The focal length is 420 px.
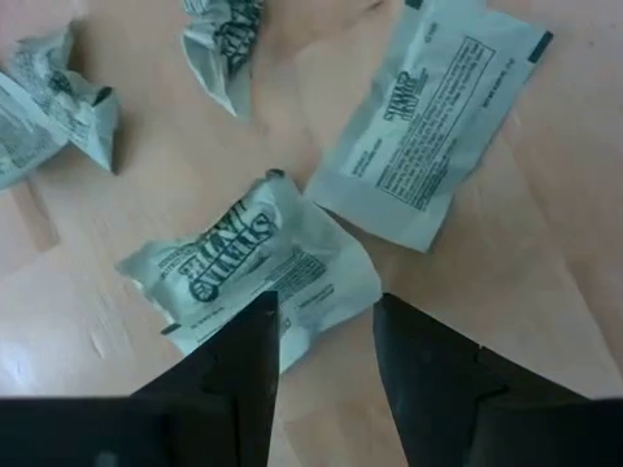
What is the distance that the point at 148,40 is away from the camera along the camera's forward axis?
0.121 meters

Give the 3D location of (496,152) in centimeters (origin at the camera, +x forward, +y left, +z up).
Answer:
(10.5, -4.5, 2.0)

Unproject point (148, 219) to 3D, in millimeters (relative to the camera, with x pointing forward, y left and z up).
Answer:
(126, 50, 4)

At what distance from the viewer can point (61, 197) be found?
0.131 meters

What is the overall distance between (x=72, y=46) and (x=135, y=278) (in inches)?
2.90

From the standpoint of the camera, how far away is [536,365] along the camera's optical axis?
0.107 metres

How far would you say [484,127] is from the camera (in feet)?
0.341

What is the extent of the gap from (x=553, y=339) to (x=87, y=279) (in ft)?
0.443

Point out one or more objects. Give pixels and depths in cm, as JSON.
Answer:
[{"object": "crumpled packet", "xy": [247, 260], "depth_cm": 11.1}]

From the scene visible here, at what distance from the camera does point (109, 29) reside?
0.405 feet

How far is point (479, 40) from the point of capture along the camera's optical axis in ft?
0.331

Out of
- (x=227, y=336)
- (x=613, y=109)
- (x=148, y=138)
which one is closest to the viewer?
(x=227, y=336)

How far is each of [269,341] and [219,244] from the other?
3.9cm

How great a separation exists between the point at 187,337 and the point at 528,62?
0.113 m

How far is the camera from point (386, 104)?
0.107m

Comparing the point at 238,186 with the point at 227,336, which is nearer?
the point at 227,336

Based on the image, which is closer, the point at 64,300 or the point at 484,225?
the point at 484,225

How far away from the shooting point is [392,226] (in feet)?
0.358
